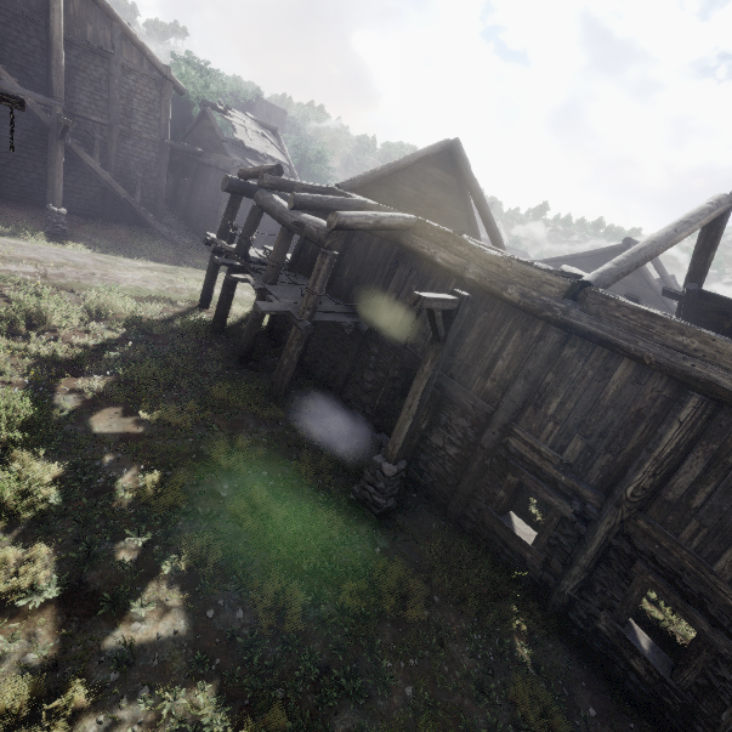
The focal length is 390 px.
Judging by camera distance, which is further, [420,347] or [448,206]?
[448,206]

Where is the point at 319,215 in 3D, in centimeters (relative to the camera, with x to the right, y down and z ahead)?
(-159, -520, 1333)

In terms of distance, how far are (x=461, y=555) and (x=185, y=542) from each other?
4855 millimetres

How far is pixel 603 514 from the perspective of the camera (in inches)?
260

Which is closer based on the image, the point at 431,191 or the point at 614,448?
the point at 614,448

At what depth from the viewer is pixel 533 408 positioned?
761 centimetres

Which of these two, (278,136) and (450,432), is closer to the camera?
(450,432)

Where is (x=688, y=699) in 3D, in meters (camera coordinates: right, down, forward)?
(4.73, 4.88, 5.75)

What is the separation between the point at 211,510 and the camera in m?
6.83

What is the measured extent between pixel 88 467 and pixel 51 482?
564mm

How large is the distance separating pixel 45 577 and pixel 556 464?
26.2 feet

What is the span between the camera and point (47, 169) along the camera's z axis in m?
17.2

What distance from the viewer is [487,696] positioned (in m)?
5.52

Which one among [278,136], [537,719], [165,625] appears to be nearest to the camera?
[165,625]

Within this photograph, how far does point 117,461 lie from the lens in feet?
23.5

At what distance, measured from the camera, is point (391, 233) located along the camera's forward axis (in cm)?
1047

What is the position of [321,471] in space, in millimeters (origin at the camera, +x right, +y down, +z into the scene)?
(-1015, 2373, 8782)

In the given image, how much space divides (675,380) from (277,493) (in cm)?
713

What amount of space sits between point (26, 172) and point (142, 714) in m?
23.6

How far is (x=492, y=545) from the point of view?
7.50 metres

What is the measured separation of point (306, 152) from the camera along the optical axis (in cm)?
4176

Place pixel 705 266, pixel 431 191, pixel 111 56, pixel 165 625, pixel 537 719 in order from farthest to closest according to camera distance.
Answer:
1. pixel 111 56
2. pixel 431 191
3. pixel 705 266
4. pixel 537 719
5. pixel 165 625

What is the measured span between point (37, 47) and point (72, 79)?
1446mm
